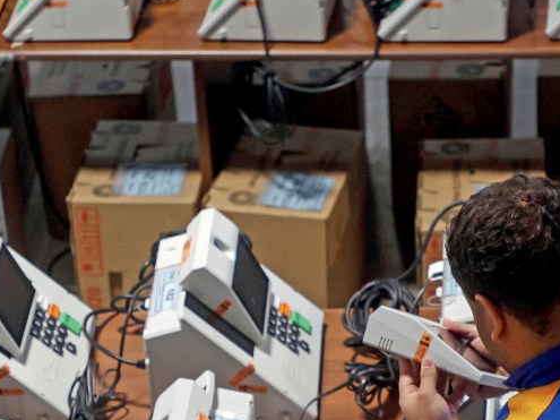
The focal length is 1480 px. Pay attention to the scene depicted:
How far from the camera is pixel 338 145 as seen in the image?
12.8ft

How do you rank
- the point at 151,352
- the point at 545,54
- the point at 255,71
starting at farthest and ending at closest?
the point at 255,71
the point at 545,54
the point at 151,352

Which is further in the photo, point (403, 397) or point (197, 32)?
point (197, 32)

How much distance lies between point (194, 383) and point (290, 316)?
19.0 inches

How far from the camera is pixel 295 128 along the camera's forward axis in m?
3.96

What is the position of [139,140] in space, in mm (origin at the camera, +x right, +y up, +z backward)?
(-371, 182, -3924)

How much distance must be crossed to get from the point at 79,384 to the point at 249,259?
385 millimetres

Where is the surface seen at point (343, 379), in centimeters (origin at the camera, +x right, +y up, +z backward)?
(12, -32, -275)

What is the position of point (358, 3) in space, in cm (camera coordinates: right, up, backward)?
(19, 51, -369)

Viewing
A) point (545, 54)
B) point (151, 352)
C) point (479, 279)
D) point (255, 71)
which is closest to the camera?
point (479, 279)

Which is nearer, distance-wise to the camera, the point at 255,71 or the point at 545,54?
the point at 545,54

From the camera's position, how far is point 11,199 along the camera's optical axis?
399cm

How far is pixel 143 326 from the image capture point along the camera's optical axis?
2.92m

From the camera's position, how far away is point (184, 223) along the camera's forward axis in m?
3.69

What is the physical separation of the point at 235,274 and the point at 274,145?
131 cm

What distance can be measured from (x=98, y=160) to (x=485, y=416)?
1.71 m

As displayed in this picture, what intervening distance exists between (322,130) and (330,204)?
1.28 feet

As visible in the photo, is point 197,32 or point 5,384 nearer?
point 5,384

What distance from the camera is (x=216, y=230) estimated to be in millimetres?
2666

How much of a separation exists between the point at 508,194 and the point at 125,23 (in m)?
1.99

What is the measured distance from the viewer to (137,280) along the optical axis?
3.83 meters

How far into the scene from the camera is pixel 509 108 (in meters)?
4.11

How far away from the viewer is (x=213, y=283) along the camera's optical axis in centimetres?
256
